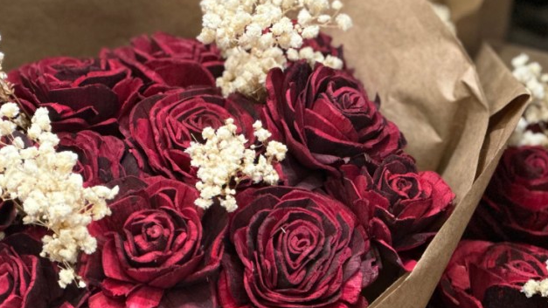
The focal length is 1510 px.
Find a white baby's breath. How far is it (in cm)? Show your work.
Pixel: (265, 28)
Edges: (199, 40), (342, 4)
Apparent span = sqrt((342 - 199)^2 + (40 - 4)^2) = 147 px
True span ≈ 6.9 cm
Depth = focal length * true span / apparent span = 1510 * 6.9 / 147 = 70.9 cm
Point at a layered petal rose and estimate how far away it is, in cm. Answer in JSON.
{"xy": [158, 266], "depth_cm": 62.5}
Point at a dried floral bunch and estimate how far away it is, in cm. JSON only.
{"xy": [150, 194], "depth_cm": 64.8}
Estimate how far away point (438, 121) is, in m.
0.75
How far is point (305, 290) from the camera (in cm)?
63.1
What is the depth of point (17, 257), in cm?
64.7
